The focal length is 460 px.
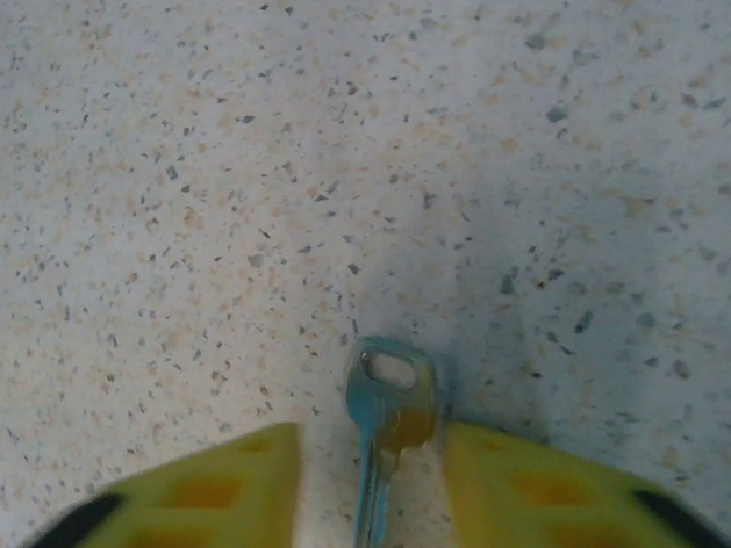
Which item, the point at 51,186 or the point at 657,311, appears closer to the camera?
the point at 657,311

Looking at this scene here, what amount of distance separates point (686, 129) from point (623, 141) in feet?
0.04

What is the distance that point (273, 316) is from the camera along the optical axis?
0.11 metres

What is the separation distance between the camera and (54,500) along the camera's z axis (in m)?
0.13

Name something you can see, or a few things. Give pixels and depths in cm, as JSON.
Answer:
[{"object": "small key", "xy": [389, 395], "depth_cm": 9.8}]

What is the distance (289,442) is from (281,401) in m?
0.03

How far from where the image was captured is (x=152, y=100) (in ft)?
0.45

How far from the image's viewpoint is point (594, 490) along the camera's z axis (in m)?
0.06

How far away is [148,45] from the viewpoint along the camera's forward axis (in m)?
0.14

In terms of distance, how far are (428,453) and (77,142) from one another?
14.4 cm

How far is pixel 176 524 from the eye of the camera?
59mm

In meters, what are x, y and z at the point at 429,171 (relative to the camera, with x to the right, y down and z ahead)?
(0.014, -0.023, 0.103)

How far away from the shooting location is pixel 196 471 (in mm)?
72

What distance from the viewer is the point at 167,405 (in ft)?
0.40

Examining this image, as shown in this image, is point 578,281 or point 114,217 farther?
point 114,217

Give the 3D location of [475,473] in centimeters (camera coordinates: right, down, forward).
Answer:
(1.7, 3.1, 7.0)

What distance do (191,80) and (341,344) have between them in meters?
0.09
